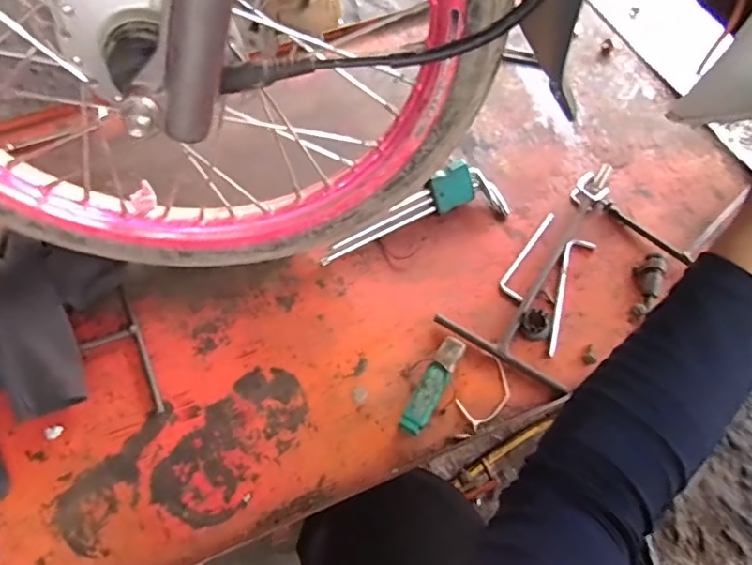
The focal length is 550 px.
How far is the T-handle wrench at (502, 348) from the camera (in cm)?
61.2
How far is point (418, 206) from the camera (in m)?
0.599
